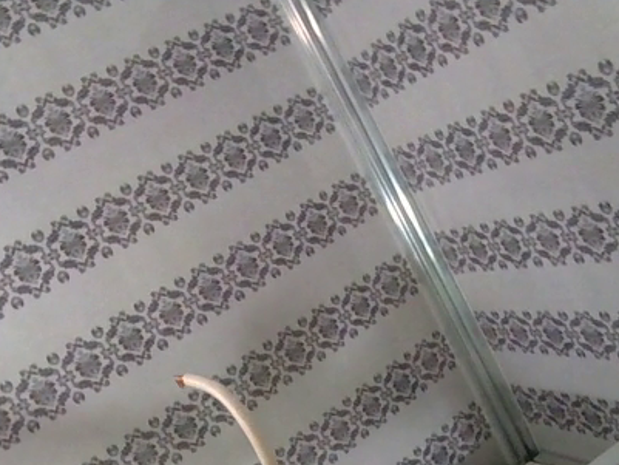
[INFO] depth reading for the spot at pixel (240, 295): 80.3 cm
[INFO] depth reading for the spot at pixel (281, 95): 85.3 cm
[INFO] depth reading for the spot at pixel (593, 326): 73.7 cm
